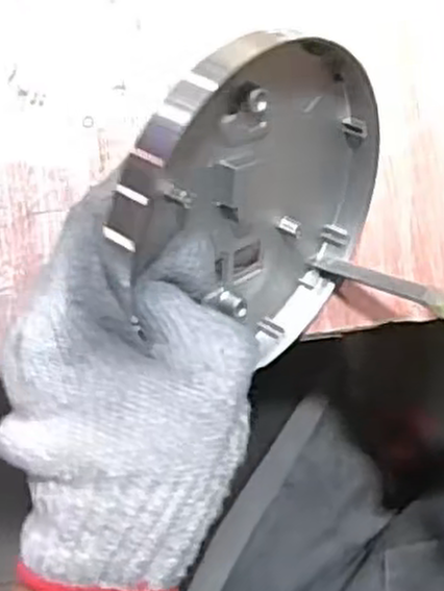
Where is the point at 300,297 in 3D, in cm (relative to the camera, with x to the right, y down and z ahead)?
(3.4, 0.0, 35.6)

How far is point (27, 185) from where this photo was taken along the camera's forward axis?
0.367m

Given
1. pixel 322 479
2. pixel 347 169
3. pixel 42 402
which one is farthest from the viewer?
pixel 322 479

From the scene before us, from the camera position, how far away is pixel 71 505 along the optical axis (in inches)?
10.39

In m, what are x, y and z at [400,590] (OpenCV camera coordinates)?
(0.086, 0.141, 0.408)

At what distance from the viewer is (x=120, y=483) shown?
0.852 ft

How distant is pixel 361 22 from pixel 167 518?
22.8cm

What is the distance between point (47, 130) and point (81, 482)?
0.570 feet

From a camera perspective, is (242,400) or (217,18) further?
(217,18)

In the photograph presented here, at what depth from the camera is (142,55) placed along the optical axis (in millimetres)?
361

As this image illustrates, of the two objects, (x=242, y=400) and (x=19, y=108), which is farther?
(x=19, y=108)

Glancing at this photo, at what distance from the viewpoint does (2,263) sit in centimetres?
36.8

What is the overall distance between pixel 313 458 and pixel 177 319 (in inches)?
8.94

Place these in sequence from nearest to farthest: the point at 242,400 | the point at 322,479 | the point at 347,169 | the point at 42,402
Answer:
the point at 42,402, the point at 242,400, the point at 347,169, the point at 322,479

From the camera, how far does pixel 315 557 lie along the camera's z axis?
17.45 inches

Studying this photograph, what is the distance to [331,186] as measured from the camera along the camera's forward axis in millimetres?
349

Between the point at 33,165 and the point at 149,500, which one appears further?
the point at 33,165

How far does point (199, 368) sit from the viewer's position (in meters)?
0.263

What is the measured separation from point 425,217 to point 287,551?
0.195m

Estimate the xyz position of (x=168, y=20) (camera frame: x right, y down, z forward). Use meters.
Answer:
(-0.025, -0.127, 0.359)

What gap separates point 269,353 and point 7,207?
0.137 metres

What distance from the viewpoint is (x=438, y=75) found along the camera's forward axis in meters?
0.356

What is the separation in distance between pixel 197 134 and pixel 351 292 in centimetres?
12.2
